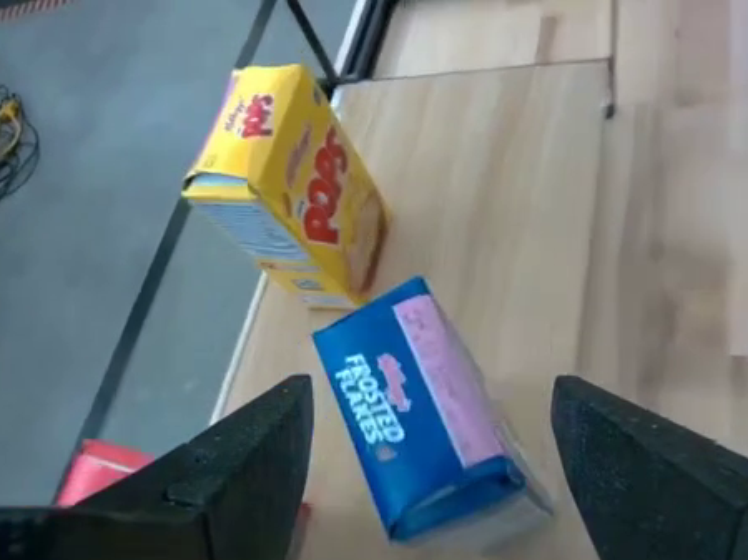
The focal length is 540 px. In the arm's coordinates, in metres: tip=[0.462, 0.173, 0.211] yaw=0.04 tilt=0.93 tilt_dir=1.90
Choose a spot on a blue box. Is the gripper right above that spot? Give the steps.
Blue box: at (456, 491)
Where the gripper would land: (477, 446)
Gap right in the picture ≈ -0.007 m
Gap up in the picture ≈ -0.011 m
Picture right, in the arm's axes = (cos(yaw), sin(yaw)) = (cos(0.04), sin(0.04)) = (0.999, 0.040)
Picture up, in the arm's axes = (-sin(yaw), cos(yaw)) = (-0.040, 0.999)
Move = gap right * picture right + gap up * picture up = -0.007 * (0.999, 0.040) + (-0.011) * (-0.040, 0.999) = (-0.007, -0.011) m
Target = tip + move = (0.462, 0.173) + (-0.007, -0.011) = (0.455, 0.162) m
Length of the move = sqrt((-0.007)^2 + (-0.011)^2) = 0.013 m
Lined up (within 0.02 m)? 0.013 < 0.02, so yes
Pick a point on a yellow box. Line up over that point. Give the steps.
Yellow box: at (278, 181)
Where the gripper would land: (477, 446)
Gap right in the picture ≈ -0.078 m
Gap up in the picture ≈ 0.123 m
Picture right, in the arm's axes = (cos(yaw), sin(yaw)) = (cos(0.04), sin(0.04)) = (0.999, 0.040)
Picture up, in the arm's axes = (-sin(yaw), cos(yaw)) = (-0.040, 0.999)
Move = gap right * picture right + gap up * picture up = -0.078 * (0.999, 0.040) + 0.123 * (-0.040, 0.999) = (-0.083, 0.120) m
Target = tip + move = (0.462, 0.173) + (-0.083, 0.120) = (0.379, 0.293) m
Length of the move = sqrt((-0.083)^2 + 0.120^2) = 0.146 m
Lined up to begin with (within 0.02 m)? 0.146 >= 0.02, so no
